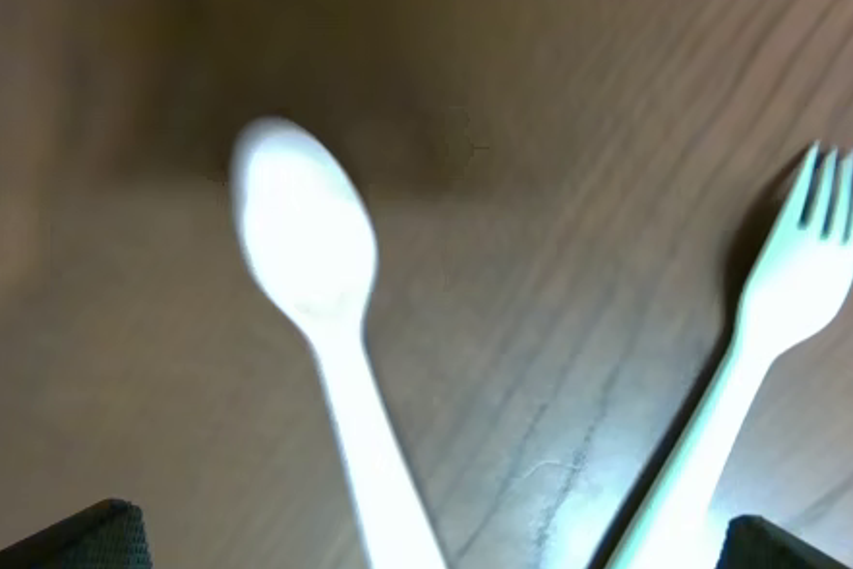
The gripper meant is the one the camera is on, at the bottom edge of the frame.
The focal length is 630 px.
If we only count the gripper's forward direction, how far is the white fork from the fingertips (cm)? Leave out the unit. 8.4
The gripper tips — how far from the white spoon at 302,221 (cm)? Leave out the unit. 10.4
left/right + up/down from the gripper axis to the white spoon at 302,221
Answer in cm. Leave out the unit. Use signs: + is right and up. [-3.4, 2.7]
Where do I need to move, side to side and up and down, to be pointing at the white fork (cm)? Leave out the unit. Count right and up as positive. [9.8, 1.6]
